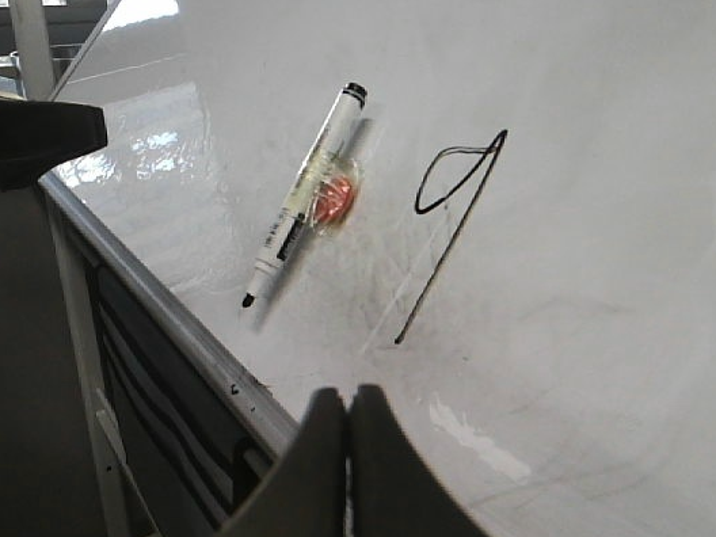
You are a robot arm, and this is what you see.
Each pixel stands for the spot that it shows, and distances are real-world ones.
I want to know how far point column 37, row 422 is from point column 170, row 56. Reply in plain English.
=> A straight line from point column 37, row 422 to point column 170, row 56 would be 30.3 inches long.
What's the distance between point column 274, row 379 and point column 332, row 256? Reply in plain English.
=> Taking depth into account, point column 274, row 379 and point column 332, row 256 are 2.8 inches apart.
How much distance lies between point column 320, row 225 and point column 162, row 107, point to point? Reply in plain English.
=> A straight line from point column 320, row 225 to point column 162, row 107 would be 12.3 inches long.
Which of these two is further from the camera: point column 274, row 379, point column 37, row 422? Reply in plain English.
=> Depth comparison of point column 274, row 379 and point column 37, row 422: the farther is point column 37, row 422.
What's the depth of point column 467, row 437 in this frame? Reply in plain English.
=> In camera coordinates, point column 467, row 437 has a depth of 10.1 inches.
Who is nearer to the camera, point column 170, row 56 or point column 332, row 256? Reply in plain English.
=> Measured from the camera, the closer of point column 170, row 56 and point column 332, row 256 is point column 332, row 256.
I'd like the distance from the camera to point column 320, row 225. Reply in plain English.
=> Measured from the camera, point column 320, row 225 is 14.8 inches away.
